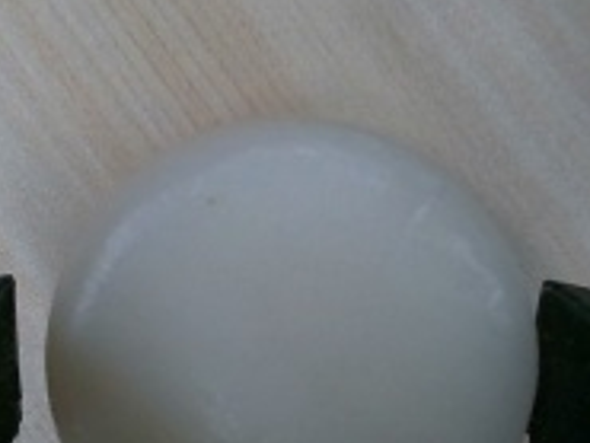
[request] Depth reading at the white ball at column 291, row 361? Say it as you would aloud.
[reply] seven centimetres
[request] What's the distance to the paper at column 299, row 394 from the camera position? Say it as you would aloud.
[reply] not in this picture
